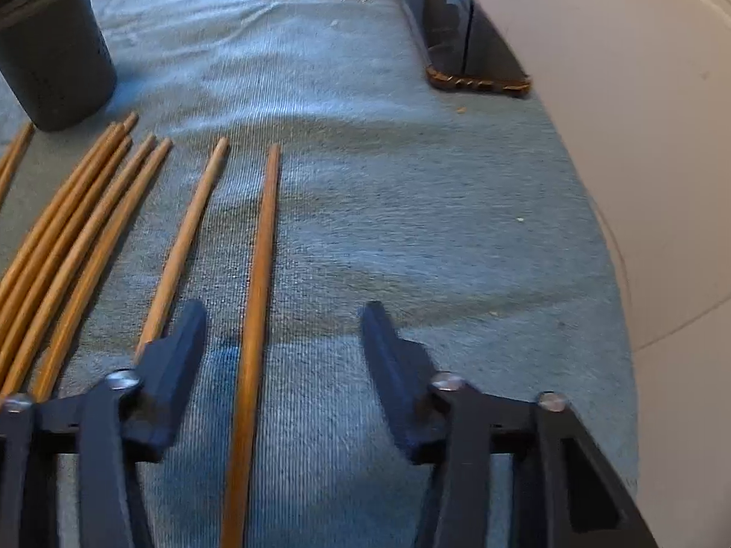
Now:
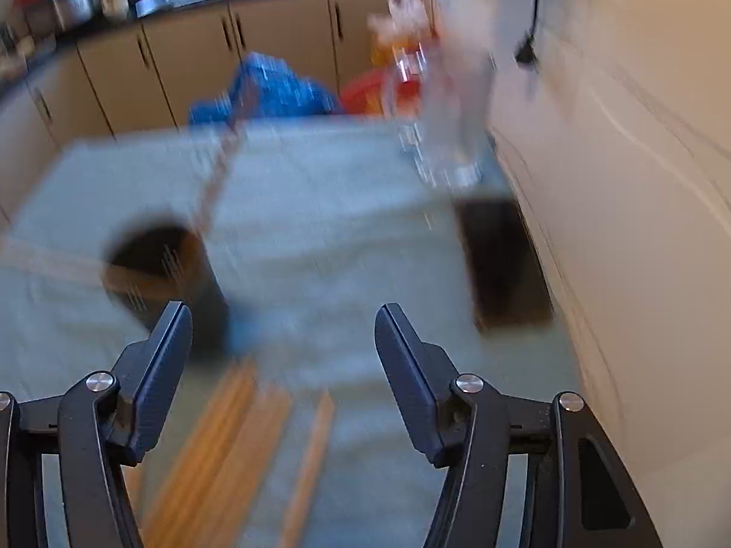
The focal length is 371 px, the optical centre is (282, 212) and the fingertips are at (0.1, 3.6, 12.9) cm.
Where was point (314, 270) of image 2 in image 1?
[224, 36]
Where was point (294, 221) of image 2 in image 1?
[208, 4]
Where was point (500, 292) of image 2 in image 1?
[456, 55]
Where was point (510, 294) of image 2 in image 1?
[470, 57]
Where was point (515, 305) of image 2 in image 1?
[478, 66]
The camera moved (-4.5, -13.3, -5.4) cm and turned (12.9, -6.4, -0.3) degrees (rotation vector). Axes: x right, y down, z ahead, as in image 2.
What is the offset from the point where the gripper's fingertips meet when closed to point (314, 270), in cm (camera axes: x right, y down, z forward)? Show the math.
Same point in image 1: (224, 36)
Lens distortion: too large to triangulate
Depth ≈ 34.6 cm
Right of the camera = (x − centre x) × depth ÷ focal length = (314 − 282) × 34.6 ÷ 371 = 3.0 cm
Down from the camera = (y − centre y) × depth ÷ focal length = (270 − 212) × 34.6 ÷ 371 = 5.4 cm
Offset = (right, down, depth) − fingertips = (3.0, 5.4, 34.6) − (0.1, 3.6, 12.9) = (2.9, 1.8, 21.7) cm
Between the fingers? no
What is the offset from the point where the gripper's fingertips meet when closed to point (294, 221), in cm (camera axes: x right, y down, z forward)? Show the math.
Same point in image 1: (208, 4)
Lens distortion: too large to triangulate
Depth ≈ 39.7 cm
Right of the camera = (x − centre x) × depth ÷ focal length = (294 − 282) × 39.7 ÷ 371 = 1.3 cm
Down from the camera = (y − centre y) × depth ÷ focal length = (221 − 212) × 39.7 ÷ 371 = 1.0 cm
Offset = (right, down, depth) − fingertips = (1.3, 1.0, 39.7) − (0.1, 3.6, 12.9) = (1.2, -2.6, 26.8) cm
Between the fingers? no
